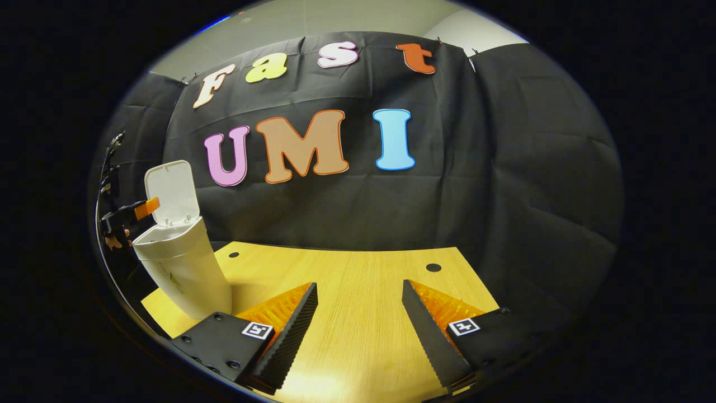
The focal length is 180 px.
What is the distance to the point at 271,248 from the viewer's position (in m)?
0.78

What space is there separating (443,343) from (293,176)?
76.9 cm

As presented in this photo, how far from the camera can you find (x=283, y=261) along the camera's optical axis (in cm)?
66.2

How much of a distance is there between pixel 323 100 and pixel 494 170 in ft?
2.78

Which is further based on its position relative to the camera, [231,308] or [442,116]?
[442,116]

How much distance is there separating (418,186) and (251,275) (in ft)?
2.48

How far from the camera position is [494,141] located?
0.61m

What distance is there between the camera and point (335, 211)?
0.77 meters

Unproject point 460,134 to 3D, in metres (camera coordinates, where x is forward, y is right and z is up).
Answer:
(0.638, 0.480, 0.428)

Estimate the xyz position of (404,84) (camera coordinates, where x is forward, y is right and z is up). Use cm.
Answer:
(58.6, 22.8, 68.1)

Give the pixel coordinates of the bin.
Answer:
(185,269)

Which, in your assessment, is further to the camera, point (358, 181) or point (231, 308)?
point (358, 181)

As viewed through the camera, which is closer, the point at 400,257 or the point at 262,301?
the point at 262,301

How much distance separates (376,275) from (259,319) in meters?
0.51

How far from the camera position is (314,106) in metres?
0.61

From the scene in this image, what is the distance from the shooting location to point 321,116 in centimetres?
62.8

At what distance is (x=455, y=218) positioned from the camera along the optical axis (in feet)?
2.48

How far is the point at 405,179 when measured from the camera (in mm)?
713
